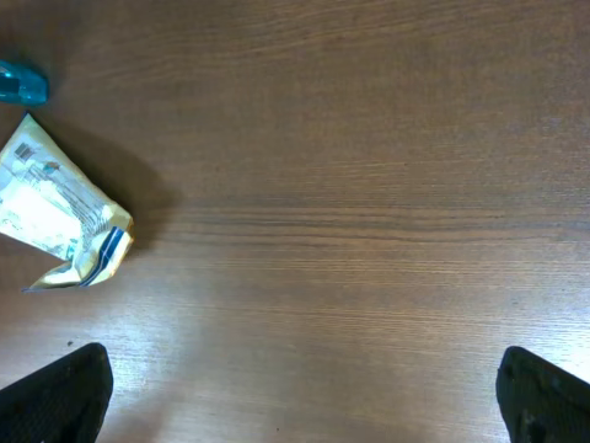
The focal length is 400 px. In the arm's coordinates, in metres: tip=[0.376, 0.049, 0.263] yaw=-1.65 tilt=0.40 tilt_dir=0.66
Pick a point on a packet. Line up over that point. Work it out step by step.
Packet: pixel (37, 202)
Going straight down, the gripper lands at: (388, 219)
Error right in the picture ≈ -0.347 m
Error up in the picture ≈ 0.010 m
Picture right, in the arm's axes = (cos(yaw), sin(yaw)) = (cos(-1.65), sin(-1.65)) = (-0.079, -0.997)
Picture up, in the arm's axes = (-sin(yaw), cos(yaw)) = (0.997, -0.079)
Move = error right × picture right + error up × picture up = -0.347 × (-0.079, -0.997) + 0.010 × (0.997, -0.079) = (0.037, 0.345) m
Goal = tip + move = (0.376, 0.049) + (0.037, 0.345) = (0.413, 0.394) m
Length of the move = √(0.037² + 0.345²) = 0.347 m
Lined up before moving (within 0.02 m)? 0.347 ≥ 0.02, so no
